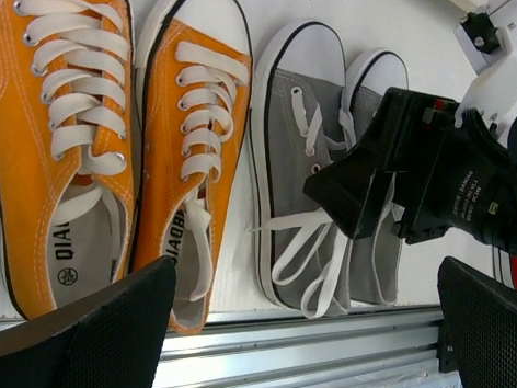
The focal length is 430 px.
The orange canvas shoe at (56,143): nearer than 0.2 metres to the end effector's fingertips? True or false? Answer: true
